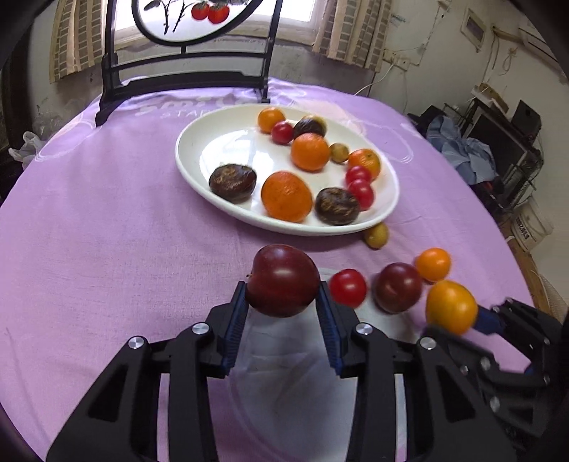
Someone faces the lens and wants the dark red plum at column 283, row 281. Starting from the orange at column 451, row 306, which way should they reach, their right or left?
right
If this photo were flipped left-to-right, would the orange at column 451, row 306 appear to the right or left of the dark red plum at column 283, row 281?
left
